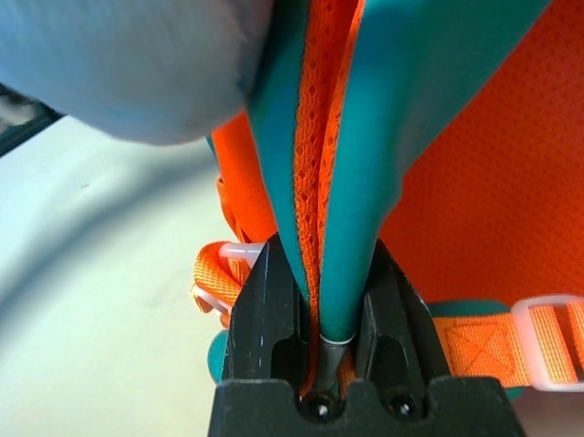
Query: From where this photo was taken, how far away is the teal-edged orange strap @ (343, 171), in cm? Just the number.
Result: 7.3
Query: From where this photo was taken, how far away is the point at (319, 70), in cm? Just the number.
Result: 6.9
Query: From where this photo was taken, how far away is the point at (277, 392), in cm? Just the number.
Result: 6.3
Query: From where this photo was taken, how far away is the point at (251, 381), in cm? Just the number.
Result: 6.5
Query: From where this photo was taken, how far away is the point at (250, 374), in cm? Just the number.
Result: 7.1
